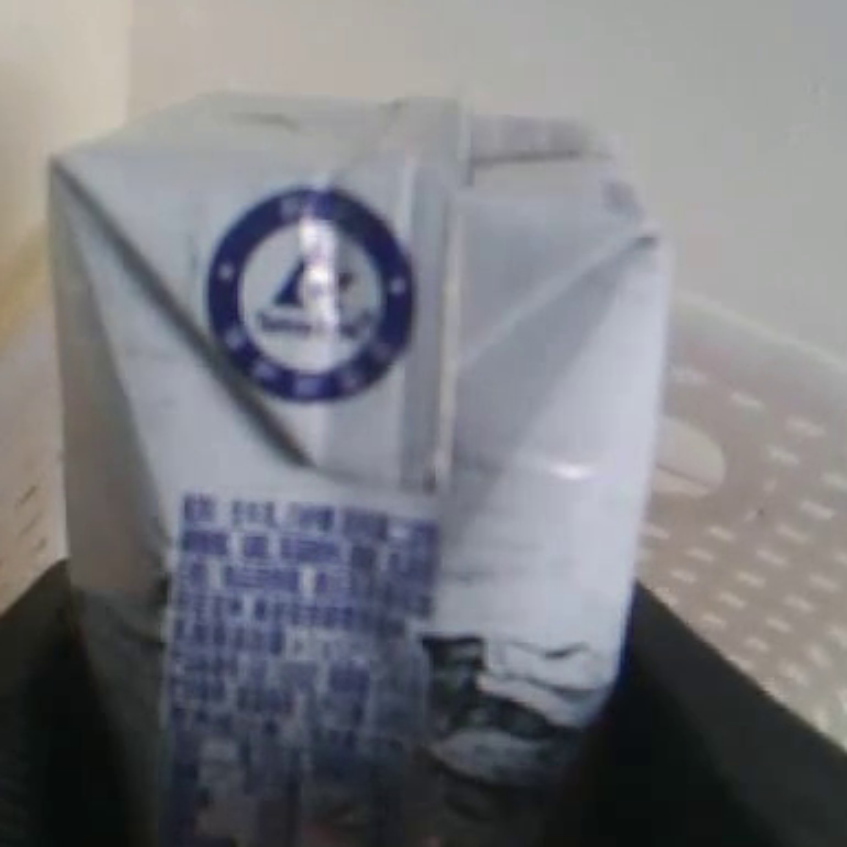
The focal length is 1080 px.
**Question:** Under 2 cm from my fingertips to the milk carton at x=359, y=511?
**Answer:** Nope

